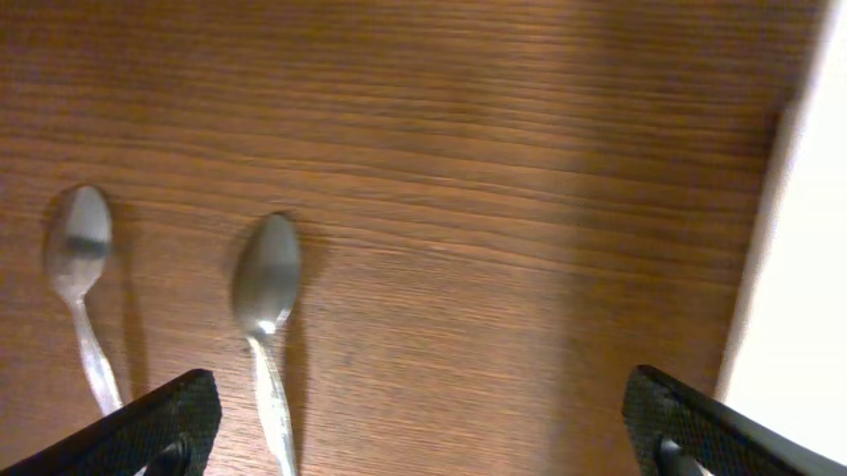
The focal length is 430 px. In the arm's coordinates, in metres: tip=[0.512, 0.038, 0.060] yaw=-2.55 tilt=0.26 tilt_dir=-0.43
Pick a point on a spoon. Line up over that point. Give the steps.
Spoon: at (269, 265)
Going straight down, the gripper lands at: (447, 290)
Error right in the image ≈ -0.067 m
Error up in the image ≈ 0.008 m
Image right, in the arm's axes = (cos(yaw), sin(yaw)) = (cos(-2.55), sin(-2.55)) = (-0.830, -0.558)
Image up, in the arm's axes = (-sin(yaw), cos(yaw)) = (0.558, -0.830)
Move = error right × image right + error up × image up = -0.067 × (-0.830, -0.558) + 0.008 × (0.558, -0.830) = (0.060, 0.031) m
Goal = tip + move = (0.512, 0.038) + (0.060, 0.031) = (0.572, 0.069) m
Distance to move = √(0.060² + 0.031²) = 0.068 m
Lined up before moving (within 0.02 m)? 0.068 ≥ 0.02, so no
